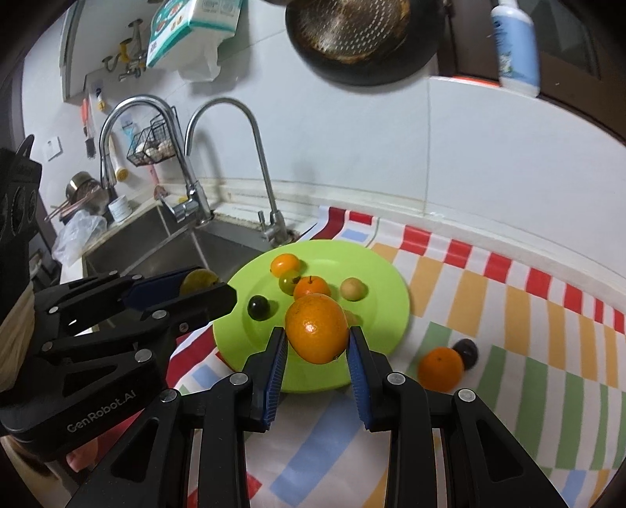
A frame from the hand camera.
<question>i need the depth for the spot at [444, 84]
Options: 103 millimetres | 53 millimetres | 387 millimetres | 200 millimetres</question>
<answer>200 millimetres</answer>
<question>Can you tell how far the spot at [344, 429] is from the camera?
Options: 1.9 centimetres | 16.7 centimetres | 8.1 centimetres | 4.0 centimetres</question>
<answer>16.7 centimetres</answer>
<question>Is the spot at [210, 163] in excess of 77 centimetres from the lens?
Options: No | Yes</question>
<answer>No</answer>
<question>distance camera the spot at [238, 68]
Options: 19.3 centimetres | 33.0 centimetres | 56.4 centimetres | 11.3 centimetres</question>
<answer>33.0 centimetres</answer>
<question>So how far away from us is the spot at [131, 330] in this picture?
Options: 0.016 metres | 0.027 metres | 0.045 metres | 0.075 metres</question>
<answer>0.075 metres</answer>
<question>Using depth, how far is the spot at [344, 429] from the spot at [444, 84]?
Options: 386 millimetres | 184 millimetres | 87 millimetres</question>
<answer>386 millimetres</answer>
